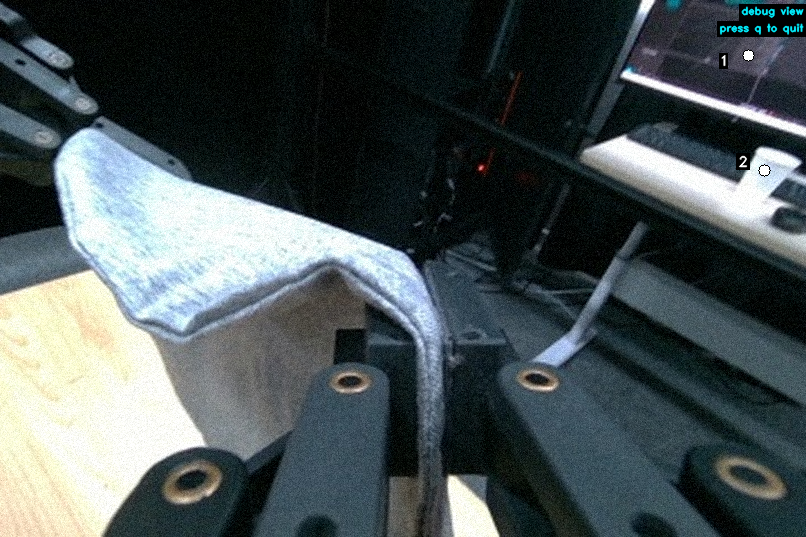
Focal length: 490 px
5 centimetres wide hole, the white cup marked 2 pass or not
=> no
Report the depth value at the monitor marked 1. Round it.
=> around 110 centimetres
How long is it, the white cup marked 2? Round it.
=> around 12 centimetres
